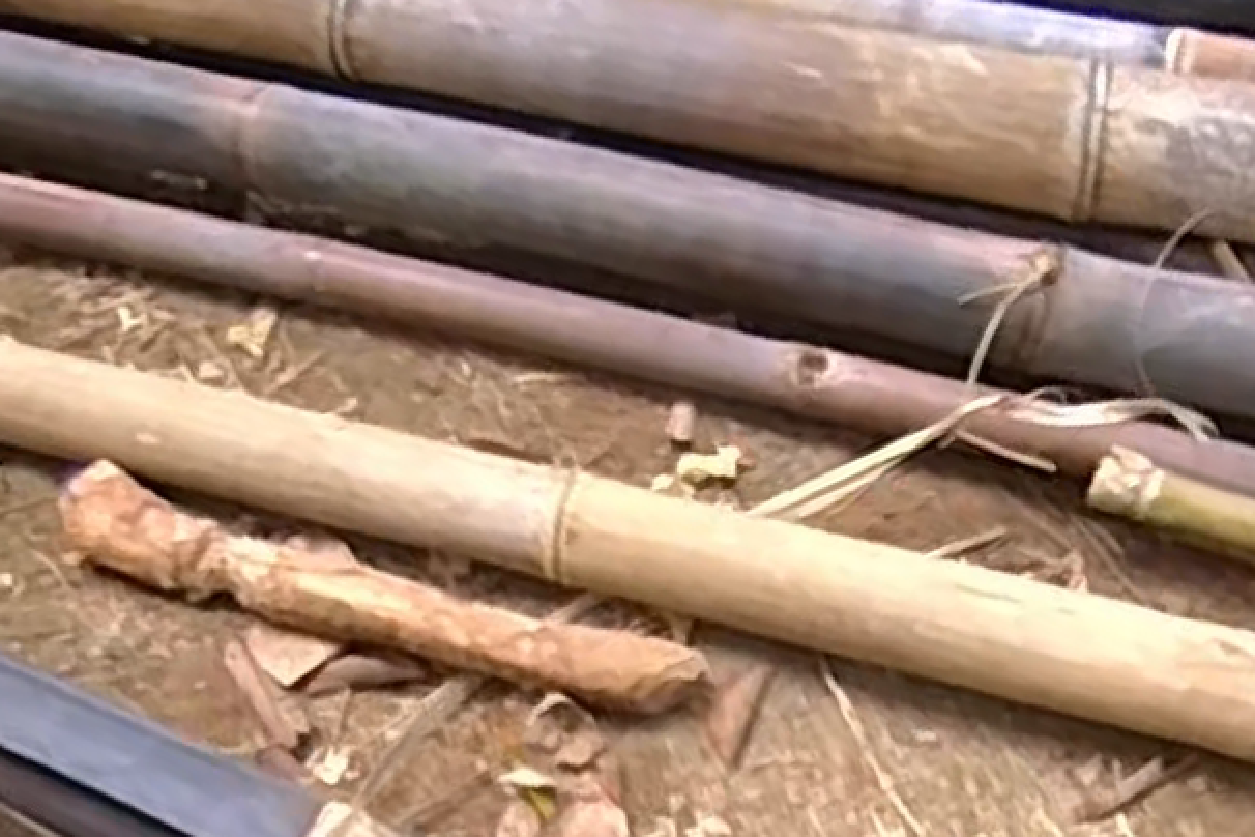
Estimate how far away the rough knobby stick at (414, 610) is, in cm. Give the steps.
Edges: (60, 500), (686, 700)
Actual size ≈ 38.0 cm
Size in pixels = √((686 - 60)² + (700 - 500)²) = 657 px
Focal length ≈ 1480 px
Distance from the camera = focal length · actual size / size in pixels = 1480 · 38.0 / 657 = 85.6 cm
